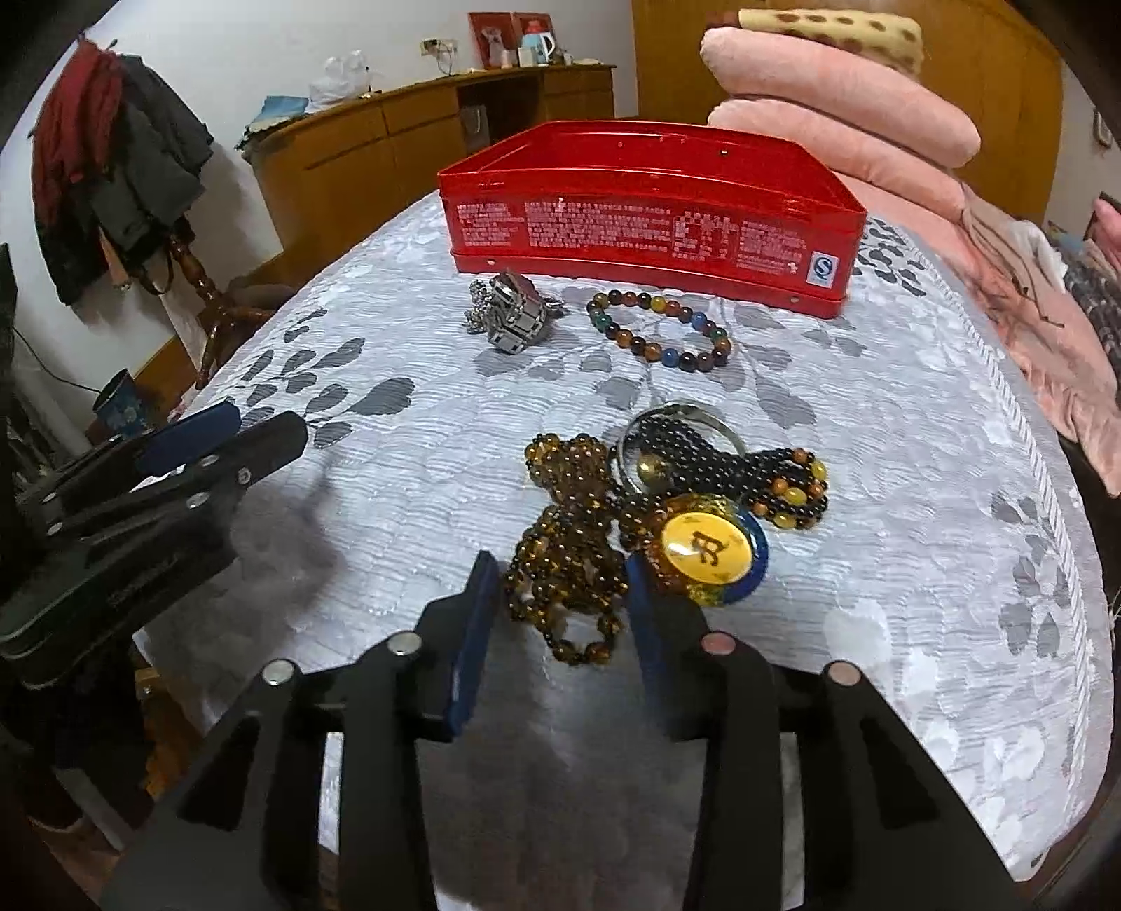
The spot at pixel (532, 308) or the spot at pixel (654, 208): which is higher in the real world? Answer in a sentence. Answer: Of the spot at pixel (532, 308) and the spot at pixel (654, 208), the spot at pixel (654, 208) is higher.
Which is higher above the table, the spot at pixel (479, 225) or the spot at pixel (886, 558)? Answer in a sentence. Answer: Of the spot at pixel (479, 225) and the spot at pixel (886, 558), the spot at pixel (479, 225) is higher.
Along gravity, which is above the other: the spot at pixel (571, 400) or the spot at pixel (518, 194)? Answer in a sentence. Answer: Of the spot at pixel (571, 400) and the spot at pixel (518, 194), the spot at pixel (518, 194) is higher.
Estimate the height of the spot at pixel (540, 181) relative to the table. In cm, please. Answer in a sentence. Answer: Measured up from the table, the spot at pixel (540, 181) is at 6.0 cm.
